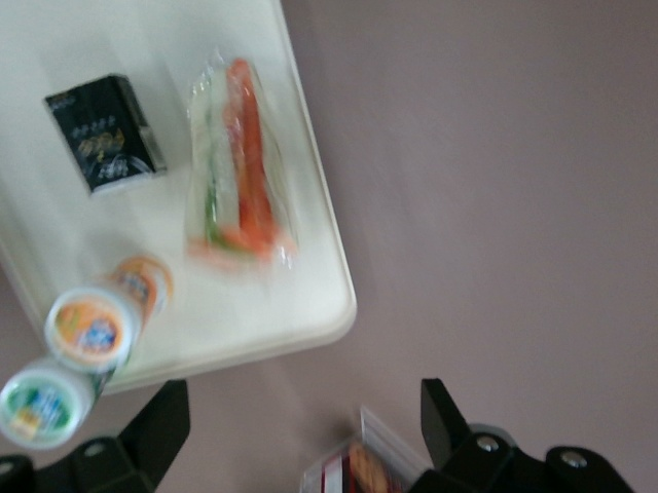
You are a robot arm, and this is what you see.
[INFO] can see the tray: Yes
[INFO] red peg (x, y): Not in frame
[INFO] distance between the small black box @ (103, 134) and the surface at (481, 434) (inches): 12
